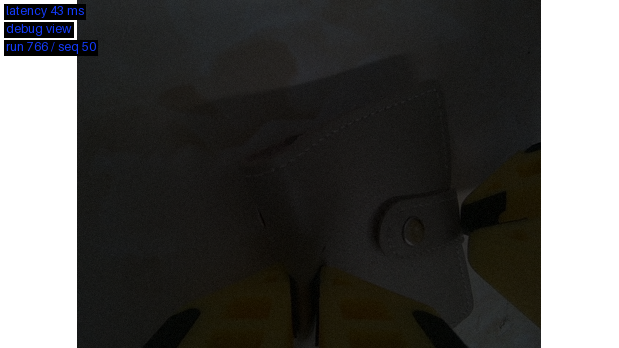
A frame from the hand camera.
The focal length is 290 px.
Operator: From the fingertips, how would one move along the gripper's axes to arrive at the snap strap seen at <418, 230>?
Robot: 39 mm to the right, 11 mm up, 12 mm forward
